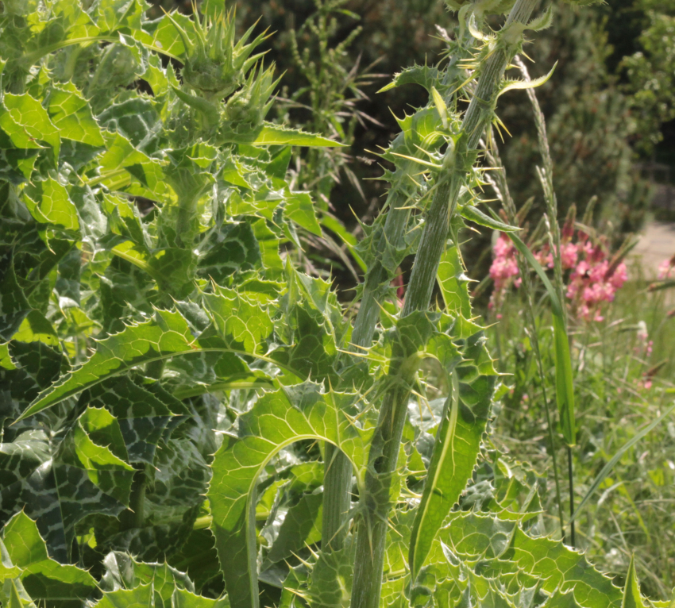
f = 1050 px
[INFO] width (the thistle rosette at (216,55)): 0.058 m.
[INFO] the green leaf at (164,345) z distance from camera: 0.664 m.
[INFO] estimated depth of the thistle rosette at (216,55): 0.717 m.
[INFO] distance from camera to the green stem at (555,240): 0.988 m.
